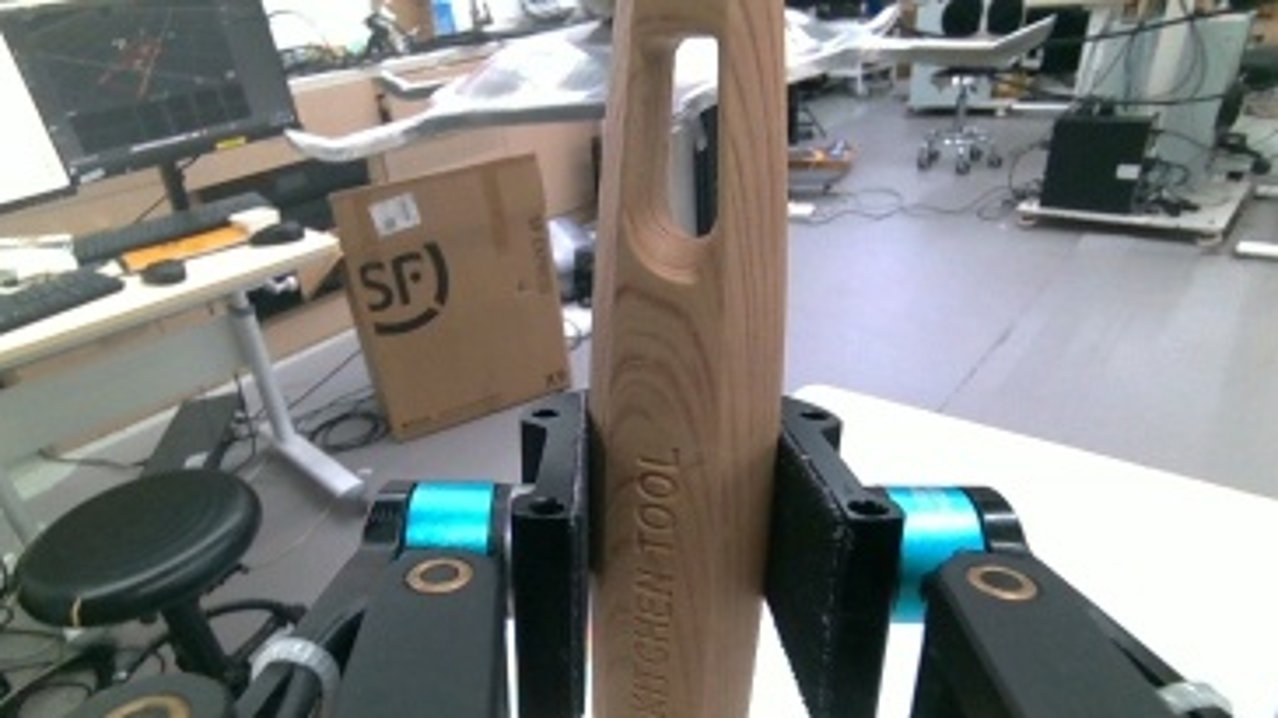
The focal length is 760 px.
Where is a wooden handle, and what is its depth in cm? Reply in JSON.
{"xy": [688, 288], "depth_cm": 8.3}
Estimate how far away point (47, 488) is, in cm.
198.6
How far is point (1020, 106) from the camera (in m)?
4.260
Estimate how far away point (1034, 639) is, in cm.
6.2
